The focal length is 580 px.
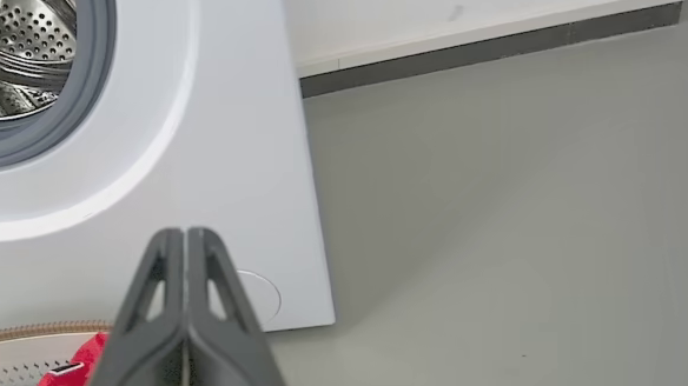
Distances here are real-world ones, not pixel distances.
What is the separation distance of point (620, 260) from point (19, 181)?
2.264ft

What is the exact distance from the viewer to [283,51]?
474mm

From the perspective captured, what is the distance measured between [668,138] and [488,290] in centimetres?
38.2

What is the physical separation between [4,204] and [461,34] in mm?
858

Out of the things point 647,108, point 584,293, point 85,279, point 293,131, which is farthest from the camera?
point 647,108

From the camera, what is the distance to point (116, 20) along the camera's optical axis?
0.456 meters

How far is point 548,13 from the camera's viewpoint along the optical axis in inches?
45.12

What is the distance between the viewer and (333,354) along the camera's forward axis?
2.306 ft

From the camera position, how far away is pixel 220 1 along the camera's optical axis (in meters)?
0.441

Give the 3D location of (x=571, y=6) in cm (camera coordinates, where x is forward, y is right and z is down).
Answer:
(114.9, 37.5, -32.0)

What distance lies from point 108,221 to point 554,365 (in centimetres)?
48.7

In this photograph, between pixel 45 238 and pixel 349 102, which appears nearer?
pixel 45 238

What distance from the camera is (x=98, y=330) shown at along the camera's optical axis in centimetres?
55.3

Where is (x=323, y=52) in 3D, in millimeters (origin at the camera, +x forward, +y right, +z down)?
(1118, -43, -261)

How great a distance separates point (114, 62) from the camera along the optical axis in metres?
0.476

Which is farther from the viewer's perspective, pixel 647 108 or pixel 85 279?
pixel 647 108

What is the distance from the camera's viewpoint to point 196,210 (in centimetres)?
55.9

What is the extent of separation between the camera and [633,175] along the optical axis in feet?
2.959

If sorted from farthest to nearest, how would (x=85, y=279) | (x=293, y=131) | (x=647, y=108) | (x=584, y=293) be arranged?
(x=647, y=108) > (x=584, y=293) > (x=85, y=279) > (x=293, y=131)

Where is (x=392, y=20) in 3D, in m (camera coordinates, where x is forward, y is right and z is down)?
(1.104, 0.078, -0.306)

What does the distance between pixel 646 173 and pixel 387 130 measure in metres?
0.364

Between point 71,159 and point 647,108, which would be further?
point 647,108
